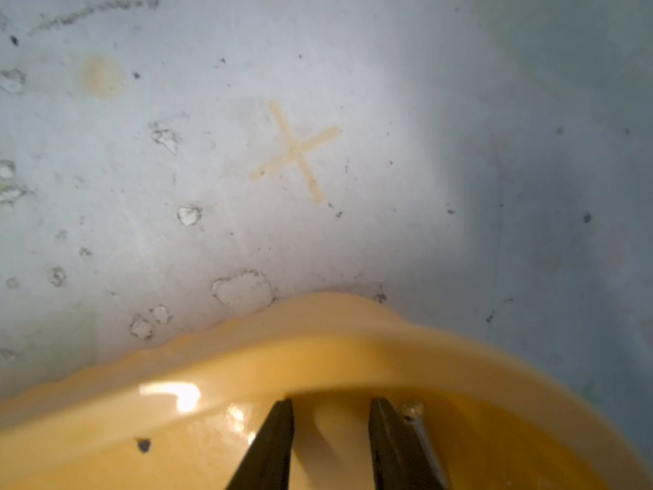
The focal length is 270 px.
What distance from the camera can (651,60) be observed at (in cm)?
9.6

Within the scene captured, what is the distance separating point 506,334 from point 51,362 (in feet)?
0.53

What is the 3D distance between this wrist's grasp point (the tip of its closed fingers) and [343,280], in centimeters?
4.2

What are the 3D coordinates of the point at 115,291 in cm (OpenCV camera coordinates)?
(-7.2, 1.5, 9.3)

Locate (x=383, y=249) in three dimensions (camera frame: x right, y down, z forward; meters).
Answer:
(0.020, 0.002, 0.097)

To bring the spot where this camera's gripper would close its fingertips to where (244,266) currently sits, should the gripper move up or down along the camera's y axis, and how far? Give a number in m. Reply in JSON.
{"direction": "up", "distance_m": 0.047}

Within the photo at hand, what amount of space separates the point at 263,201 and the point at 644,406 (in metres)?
0.17

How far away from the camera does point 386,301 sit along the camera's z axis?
0.324 ft

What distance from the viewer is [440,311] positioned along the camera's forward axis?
10.0cm

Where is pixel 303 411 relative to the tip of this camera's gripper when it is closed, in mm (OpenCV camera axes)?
(-8, 1, 2)

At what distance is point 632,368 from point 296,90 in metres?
0.16

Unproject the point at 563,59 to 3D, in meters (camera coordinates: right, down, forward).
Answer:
(0.080, -0.058, 0.095)

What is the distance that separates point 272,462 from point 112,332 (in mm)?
71

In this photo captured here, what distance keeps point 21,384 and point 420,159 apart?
0.16 meters

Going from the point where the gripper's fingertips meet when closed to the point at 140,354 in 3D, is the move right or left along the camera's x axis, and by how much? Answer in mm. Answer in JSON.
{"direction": "left", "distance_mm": 65}

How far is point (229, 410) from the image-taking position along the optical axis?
0.09m

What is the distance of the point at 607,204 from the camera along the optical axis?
10.0 cm

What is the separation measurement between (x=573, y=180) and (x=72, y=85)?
169 mm

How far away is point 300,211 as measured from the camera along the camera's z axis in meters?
0.10

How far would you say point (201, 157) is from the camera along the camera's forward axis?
91 mm

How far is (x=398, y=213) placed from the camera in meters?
0.10

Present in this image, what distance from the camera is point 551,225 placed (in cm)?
9.9
